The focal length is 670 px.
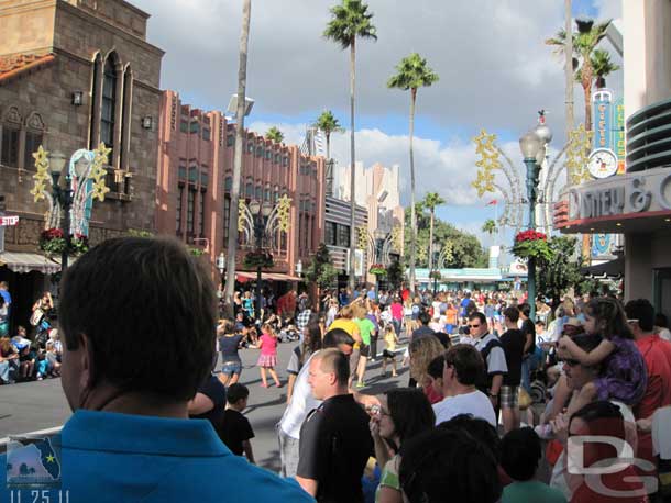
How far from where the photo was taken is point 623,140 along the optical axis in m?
27.0

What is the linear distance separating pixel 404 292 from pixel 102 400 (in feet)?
118

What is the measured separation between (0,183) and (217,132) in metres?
14.8

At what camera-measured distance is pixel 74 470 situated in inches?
48.8

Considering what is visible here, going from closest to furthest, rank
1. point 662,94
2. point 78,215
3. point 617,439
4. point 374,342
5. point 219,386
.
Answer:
point 617,439 < point 219,386 < point 662,94 < point 374,342 < point 78,215

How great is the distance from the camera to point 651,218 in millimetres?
12234

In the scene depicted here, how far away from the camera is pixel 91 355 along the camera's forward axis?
141cm

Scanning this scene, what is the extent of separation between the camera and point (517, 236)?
12.8 meters

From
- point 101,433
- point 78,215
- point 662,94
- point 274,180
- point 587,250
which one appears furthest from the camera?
point 274,180

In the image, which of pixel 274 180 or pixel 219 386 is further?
pixel 274 180

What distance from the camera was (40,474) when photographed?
125 centimetres

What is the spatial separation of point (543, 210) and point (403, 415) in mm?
13693

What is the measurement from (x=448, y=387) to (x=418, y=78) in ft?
148

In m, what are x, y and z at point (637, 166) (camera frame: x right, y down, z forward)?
(6.31, -1.78, 13.98)

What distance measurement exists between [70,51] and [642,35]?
19.8 metres

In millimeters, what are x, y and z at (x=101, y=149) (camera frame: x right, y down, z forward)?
(-8666, -3772, 24781)

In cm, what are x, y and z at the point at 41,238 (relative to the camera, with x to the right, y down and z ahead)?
(-771, -33, 1752)

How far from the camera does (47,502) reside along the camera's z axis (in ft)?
4.06

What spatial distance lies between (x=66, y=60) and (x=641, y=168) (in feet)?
67.2

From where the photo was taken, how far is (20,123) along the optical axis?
22.8 meters

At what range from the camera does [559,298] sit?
29.7 meters

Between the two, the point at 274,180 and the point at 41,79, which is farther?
the point at 274,180

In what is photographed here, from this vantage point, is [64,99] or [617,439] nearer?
[617,439]
